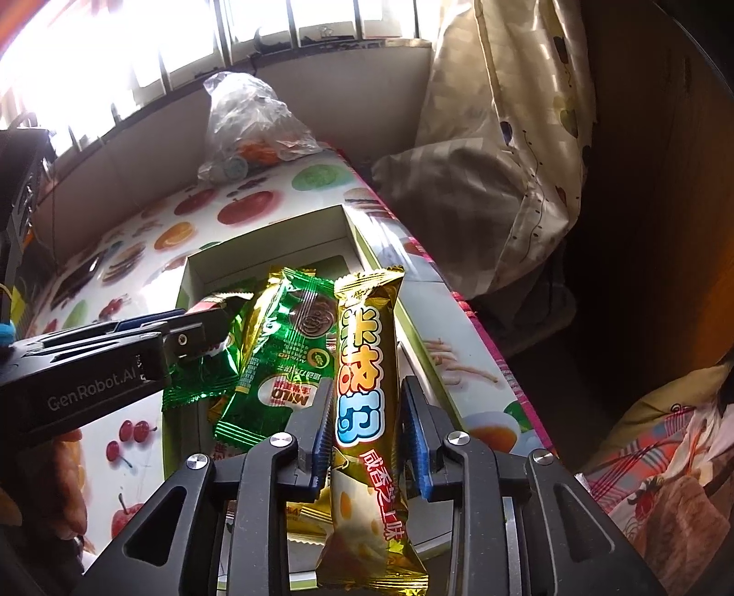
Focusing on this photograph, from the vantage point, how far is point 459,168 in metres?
0.453

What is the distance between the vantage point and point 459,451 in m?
0.070

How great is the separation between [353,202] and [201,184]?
1.234 ft

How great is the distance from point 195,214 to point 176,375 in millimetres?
333

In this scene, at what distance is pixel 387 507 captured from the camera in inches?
2.66

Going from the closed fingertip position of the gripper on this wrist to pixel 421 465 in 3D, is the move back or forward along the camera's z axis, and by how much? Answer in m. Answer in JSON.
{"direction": "back", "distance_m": 0.057}

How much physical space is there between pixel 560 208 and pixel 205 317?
52.6 cm

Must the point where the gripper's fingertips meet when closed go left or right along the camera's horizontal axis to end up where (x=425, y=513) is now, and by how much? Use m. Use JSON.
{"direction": "right", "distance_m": 0.028}

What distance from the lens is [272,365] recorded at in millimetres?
135

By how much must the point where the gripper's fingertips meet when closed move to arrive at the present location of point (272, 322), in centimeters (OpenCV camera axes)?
(-5.4, -3.1, 2.5)

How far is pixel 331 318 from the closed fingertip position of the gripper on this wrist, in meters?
0.057

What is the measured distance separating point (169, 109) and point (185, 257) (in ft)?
1.342

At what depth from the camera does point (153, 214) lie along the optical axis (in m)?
0.411

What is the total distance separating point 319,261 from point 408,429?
17.3 centimetres

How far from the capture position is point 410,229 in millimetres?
548

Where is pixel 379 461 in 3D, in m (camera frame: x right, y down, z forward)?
(0.004, 0.045, 0.077)

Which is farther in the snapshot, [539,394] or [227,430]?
[539,394]

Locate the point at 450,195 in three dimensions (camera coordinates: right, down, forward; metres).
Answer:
(0.157, -0.217, 0.477)

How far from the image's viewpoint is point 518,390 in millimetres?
151

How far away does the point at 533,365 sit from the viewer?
653 millimetres

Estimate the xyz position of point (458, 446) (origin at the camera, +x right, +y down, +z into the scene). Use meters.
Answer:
(0.027, 0.039, 0.072)

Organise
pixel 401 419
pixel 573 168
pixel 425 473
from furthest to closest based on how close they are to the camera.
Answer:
1. pixel 573 168
2. pixel 401 419
3. pixel 425 473

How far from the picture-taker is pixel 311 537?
0.326 feet

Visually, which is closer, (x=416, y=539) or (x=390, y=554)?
(x=390, y=554)

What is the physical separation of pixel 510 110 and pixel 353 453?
1.708 ft

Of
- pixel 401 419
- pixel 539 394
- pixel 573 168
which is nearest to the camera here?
pixel 401 419
